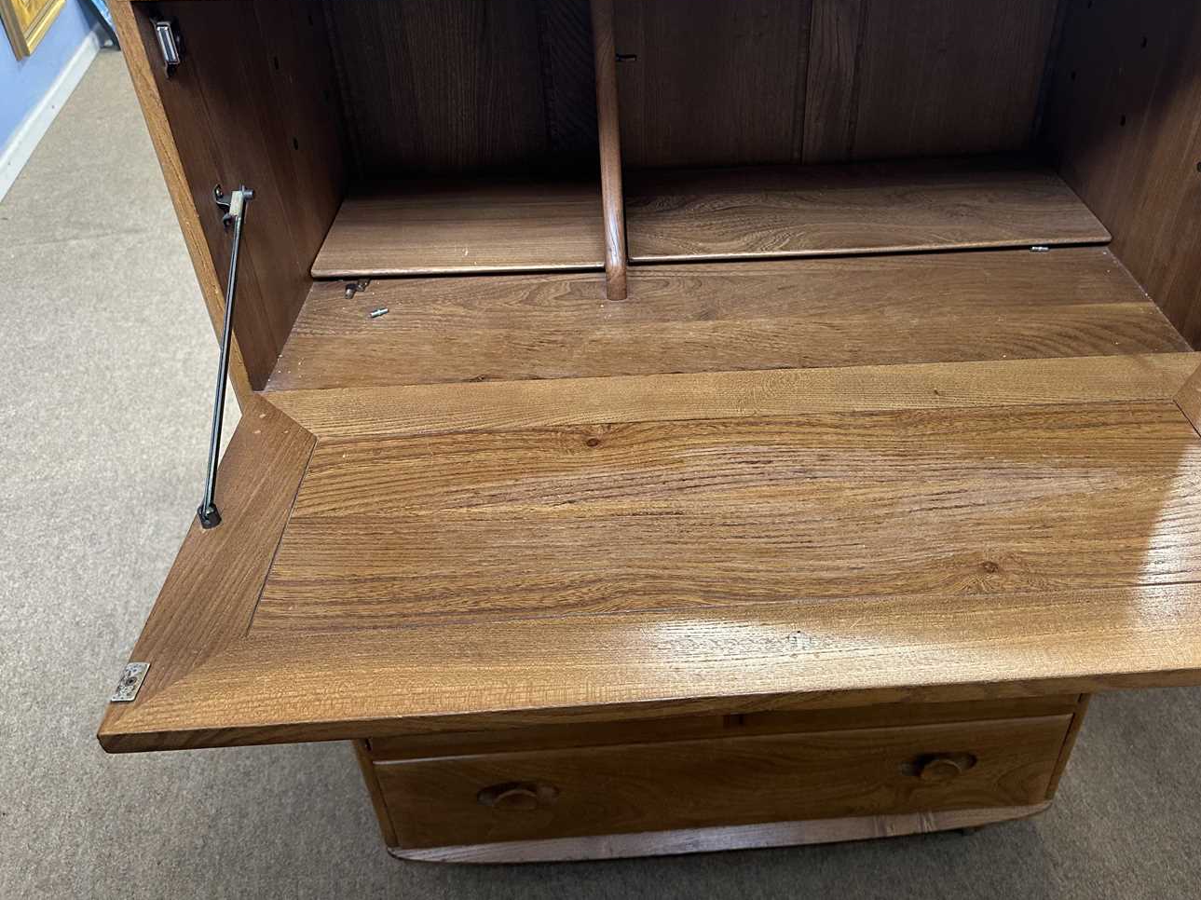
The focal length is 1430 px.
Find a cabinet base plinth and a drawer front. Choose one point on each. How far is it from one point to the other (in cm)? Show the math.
Cabinet base plinth: at (718, 836), depth ≈ 159.6 cm
Drawer front: at (721, 782), depth ≈ 150.5 cm
Gap across the image ≈ 8.7 cm
Depth gap = 159.6 − 150.5 = 9.1 cm
Distance = √(gap across the image² + depth gap²) = √(8.7² + 9.1²) = 12.6 cm
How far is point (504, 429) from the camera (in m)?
1.319
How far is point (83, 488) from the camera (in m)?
2.146
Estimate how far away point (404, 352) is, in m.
1.421
